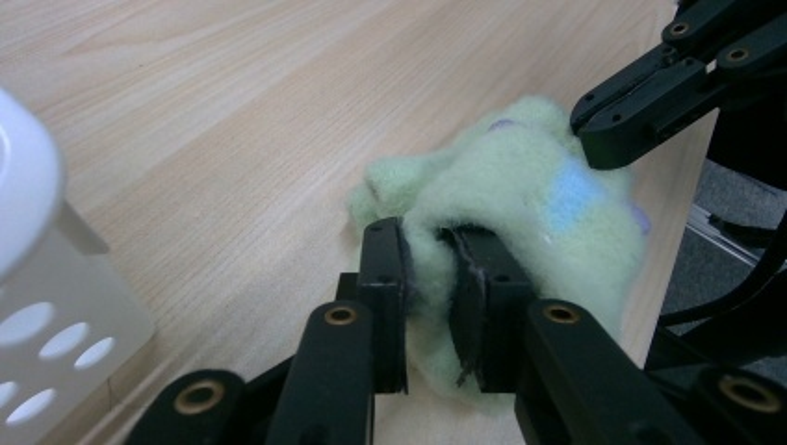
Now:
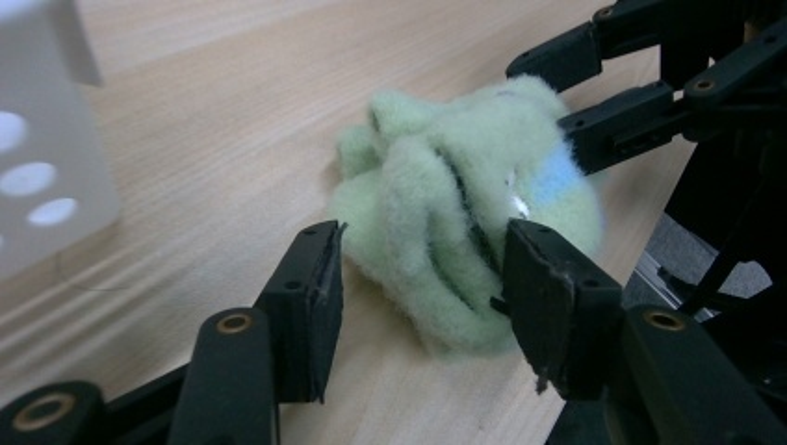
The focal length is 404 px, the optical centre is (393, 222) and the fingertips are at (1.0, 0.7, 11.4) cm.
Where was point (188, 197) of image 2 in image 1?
[215, 292]
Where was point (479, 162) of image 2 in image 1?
[485, 205]
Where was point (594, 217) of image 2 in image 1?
[626, 228]
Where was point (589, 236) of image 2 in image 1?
[623, 252]
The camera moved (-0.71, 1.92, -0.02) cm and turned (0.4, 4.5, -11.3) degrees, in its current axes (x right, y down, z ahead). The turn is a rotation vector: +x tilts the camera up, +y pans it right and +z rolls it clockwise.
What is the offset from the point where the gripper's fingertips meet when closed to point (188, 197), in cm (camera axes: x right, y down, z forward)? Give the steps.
In image 1: (215, 292)
Lens distortion: small
Without the rotation = (215, 292) rotated by (-0.4, -4.5, 11.3) degrees = (164, 257)
Disparity in y = 257 - 197 = 60 px
Pixels from centre = 257 - 222 = 35 px
Depth = (focal length × move down - pixels from centre × move ahead) / disparity = (404 × 1.92 - 35 × (-0.02)) / 60 = (775.68 - (-0.7)) / 60 = 776.38 / 60 = 12.9 cm
Right of the camera = (x - centre x) × depth / focal length = (188 - 393) × 12.9 / 404 = -6.5 cm
Down from the camera = (y - centre y) × depth / focal length = (197 - 222) × 12.9 / 404 = -0.8 cm
From the fingertips = (right, down, depth) - fingertips = (-6.5, -0.8, 12.9) - (1.0, 0.7, 11.4) = (-7.5, -1.5, 1.5) cm
If I closed now, would that point be between the fingertips? no
